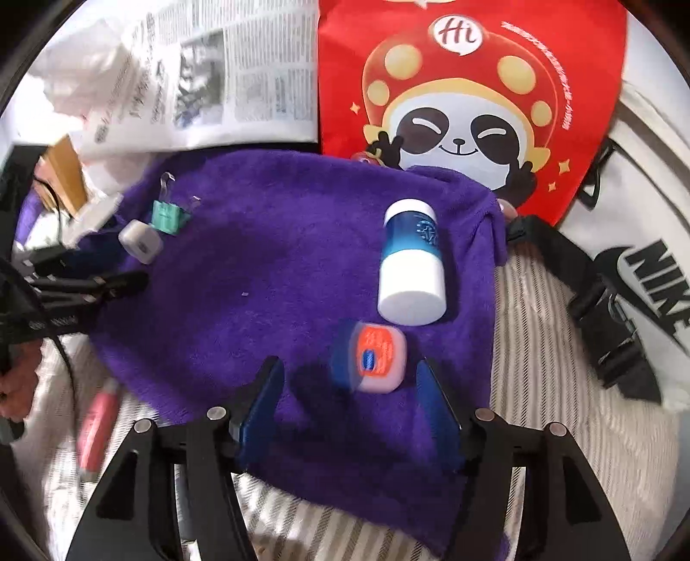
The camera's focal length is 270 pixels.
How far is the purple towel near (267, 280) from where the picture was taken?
16.7 centimetres

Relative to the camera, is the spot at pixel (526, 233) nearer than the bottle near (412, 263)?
nope

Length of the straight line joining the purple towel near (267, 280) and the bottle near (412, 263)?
9.2 centimetres

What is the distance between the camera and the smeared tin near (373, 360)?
11.8 centimetres

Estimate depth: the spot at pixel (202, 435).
6.0 centimetres

